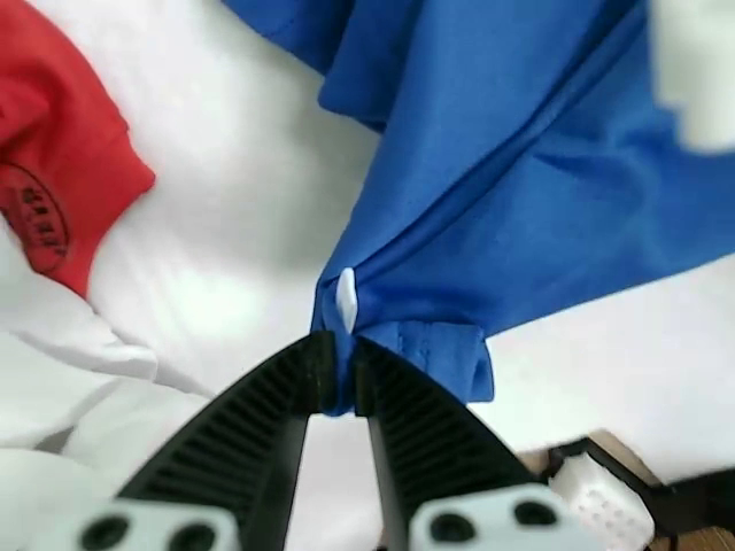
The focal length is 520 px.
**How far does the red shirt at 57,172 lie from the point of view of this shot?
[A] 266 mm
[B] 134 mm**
B

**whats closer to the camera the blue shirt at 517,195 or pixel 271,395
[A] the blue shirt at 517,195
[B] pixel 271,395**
B

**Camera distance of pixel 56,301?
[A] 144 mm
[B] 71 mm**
A

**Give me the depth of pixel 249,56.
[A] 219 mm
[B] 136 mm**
B

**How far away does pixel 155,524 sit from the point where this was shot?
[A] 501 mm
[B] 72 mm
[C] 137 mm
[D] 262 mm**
B

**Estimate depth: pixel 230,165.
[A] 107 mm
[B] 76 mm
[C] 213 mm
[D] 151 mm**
D

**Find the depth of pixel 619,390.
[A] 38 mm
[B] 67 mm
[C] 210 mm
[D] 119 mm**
C

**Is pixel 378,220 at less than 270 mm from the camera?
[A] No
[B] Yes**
B

